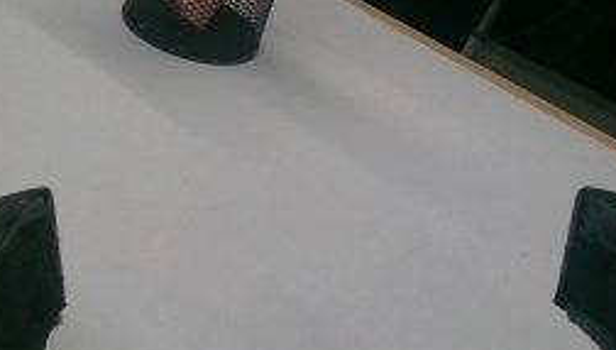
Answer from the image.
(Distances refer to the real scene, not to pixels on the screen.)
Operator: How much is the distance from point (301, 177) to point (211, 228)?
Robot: 59 mm.
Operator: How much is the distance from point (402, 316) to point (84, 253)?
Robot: 113 mm.
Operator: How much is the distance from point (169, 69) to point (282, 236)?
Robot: 118 mm.
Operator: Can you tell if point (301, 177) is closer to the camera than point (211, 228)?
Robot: No.
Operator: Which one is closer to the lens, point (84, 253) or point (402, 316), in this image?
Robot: Point (84, 253).
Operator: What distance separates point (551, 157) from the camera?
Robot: 361 mm.
